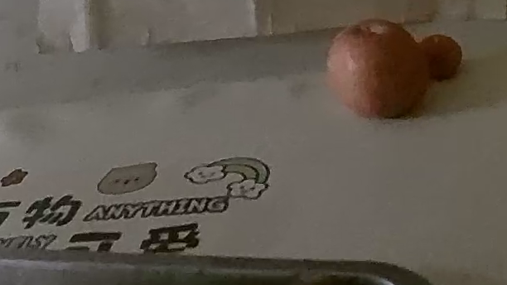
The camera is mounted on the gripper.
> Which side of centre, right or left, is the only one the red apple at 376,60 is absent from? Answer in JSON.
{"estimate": "left"}
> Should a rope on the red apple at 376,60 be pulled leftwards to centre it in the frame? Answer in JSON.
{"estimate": "yes"}
